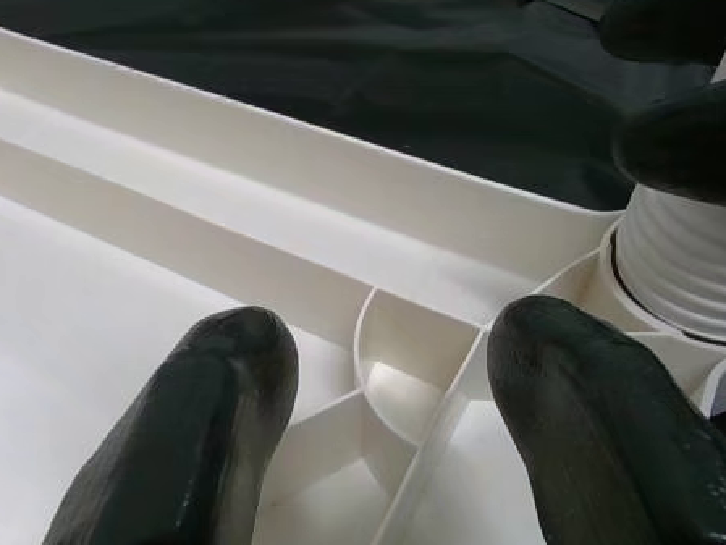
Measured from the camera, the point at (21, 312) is 229 mm away.
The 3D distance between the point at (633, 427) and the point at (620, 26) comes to 146 mm.
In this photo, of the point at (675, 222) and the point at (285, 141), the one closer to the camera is the point at (675, 222).
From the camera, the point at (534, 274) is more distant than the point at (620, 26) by 46 mm.
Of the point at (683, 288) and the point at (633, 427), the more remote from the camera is the point at (683, 288).
